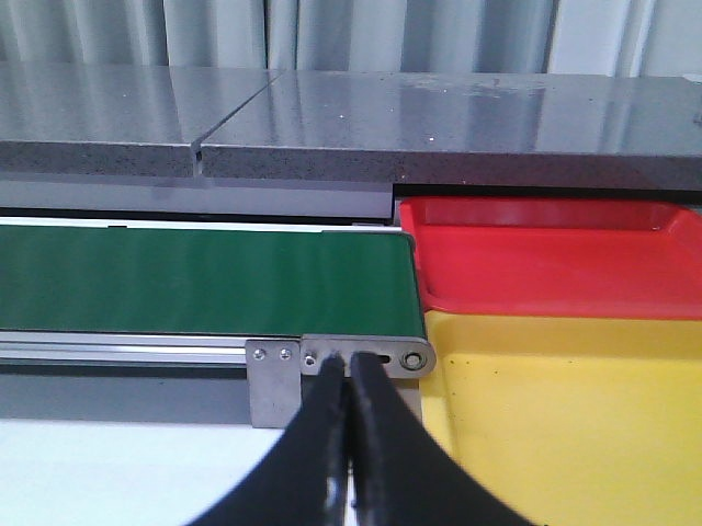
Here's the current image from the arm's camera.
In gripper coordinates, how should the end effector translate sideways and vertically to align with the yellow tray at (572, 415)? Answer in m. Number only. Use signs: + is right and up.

0.144, -0.158

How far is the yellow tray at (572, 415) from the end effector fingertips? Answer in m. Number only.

0.294

